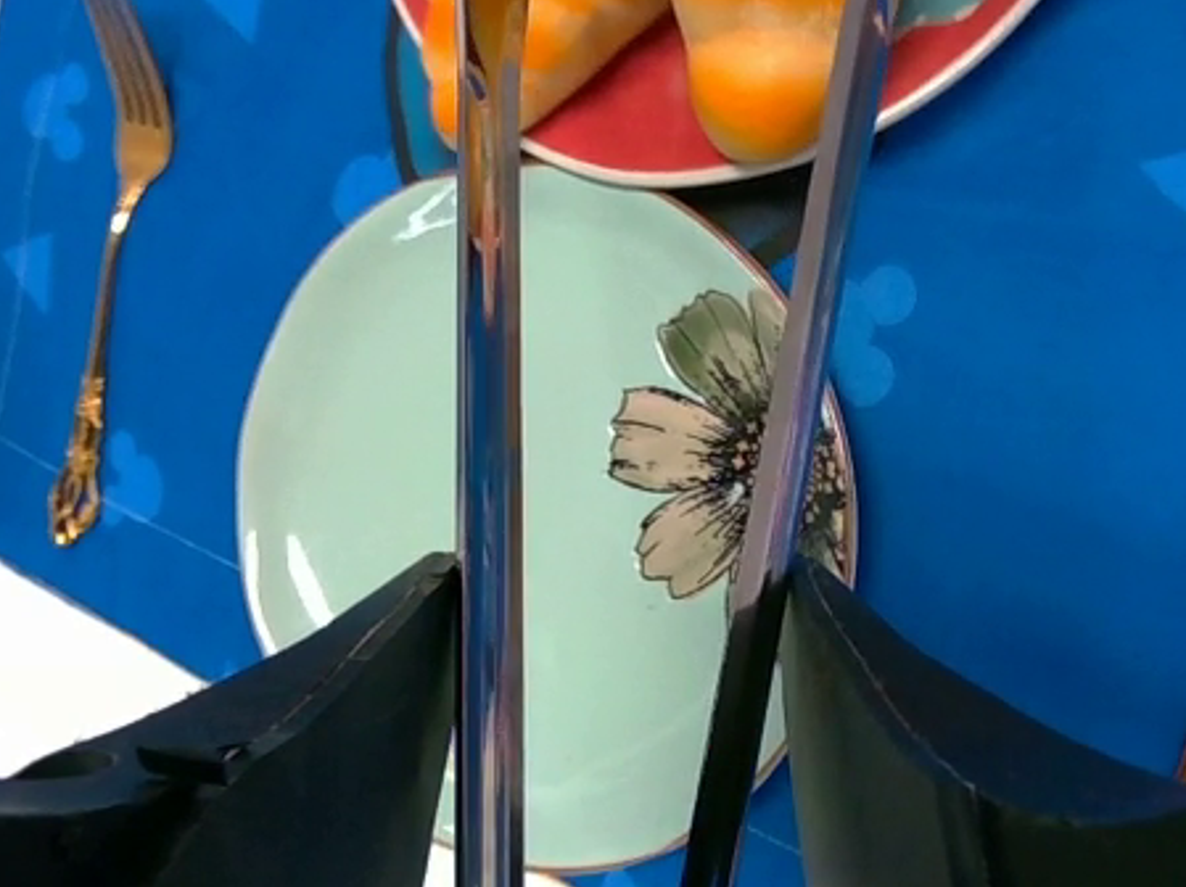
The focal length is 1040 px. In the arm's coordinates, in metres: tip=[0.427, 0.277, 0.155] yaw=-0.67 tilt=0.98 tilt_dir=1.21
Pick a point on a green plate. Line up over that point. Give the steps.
Green plate: at (651, 318)
Going straight down, the gripper lands at: (831, 543)
Offset right in the image ≈ -0.052 m
Offset up in the image ≈ 0.059 m
Image right, in the arm's axes = (cos(yaw), sin(yaw)) = (cos(-0.67), sin(-0.67)) = (0.784, -0.621)
Image up, in the arm's axes = (-sin(yaw), cos(yaw)) = (0.621, 0.784)
Move = offset right × image right + offset up × image up = -0.052 × (0.784, -0.621) + 0.059 × (0.621, 0.784) = (-0.004, 0.079) m
Goal = tip + move = (0.427, 0.277) + (-0.004, 0.079) = (0.423, 0.356) m
Distance to move = √((-0.004)² + 0.079²) = 0.079 m
Lined up before moving (within 0.02 m)? 0.079 ≥ 0.02, so no
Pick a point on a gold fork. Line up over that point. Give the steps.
Gold fork: at (141, 93)
Going straight down, the gripper lands at: (831, 543)
Offset right in the image ≈ -0.248 m
Offset up in the image ≈ 0.149 m
Image right, in the arm's axes = (cos(yaw), sin(yaw)) = (cos(-0.67), sin(-0.67)) = (0.784, -0.621)
Image up, in the arm's axes = (-sin(yaw), cos(yaw)) = (0.621, 0.784)
Move = offset right × image right + offset up × image up = -0.248 × (0.784, -0.621) + 0.149 × (0.621, 0.784) = (-0.102, 0.271) m
Goal = tip + move = (0.427, 0.277) + (-0.102, 0.271) = (0.325, 0.548) m
Distance to move = √((-0.102)² + 0.271²) = 0.290 m
Lined up before moving (within 0.02 m)? 0.290 ≥ 0.02, so no
